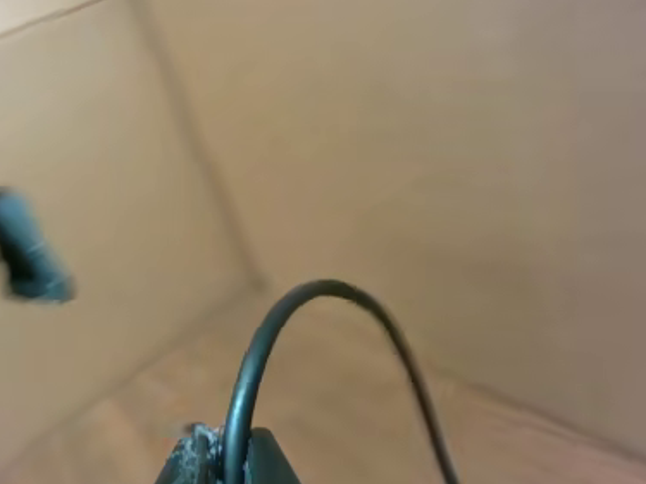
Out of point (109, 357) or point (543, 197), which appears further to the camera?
point (109, 357)

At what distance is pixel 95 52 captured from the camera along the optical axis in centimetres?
97.2

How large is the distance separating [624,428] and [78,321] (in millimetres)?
869

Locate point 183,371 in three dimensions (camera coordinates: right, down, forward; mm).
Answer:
(-265, 244, 1031)

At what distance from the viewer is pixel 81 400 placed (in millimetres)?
1034

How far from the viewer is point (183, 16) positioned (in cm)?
88.1

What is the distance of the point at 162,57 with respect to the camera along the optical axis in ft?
3.385

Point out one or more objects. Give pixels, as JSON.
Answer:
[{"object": "held cable", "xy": [250, 355]}]

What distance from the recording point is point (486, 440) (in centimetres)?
66.4

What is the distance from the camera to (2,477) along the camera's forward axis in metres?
0.922

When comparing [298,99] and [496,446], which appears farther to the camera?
[298,99]

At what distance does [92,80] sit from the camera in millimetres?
974

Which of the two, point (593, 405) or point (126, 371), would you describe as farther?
point (126, 371)

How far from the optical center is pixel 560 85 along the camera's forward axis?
44.5 cm

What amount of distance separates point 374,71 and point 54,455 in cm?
84.0

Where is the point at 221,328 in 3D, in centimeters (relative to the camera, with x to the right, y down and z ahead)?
(-21.0, 17.7, 113.3)

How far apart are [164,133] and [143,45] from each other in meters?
0.166

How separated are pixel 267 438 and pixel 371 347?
826 mm
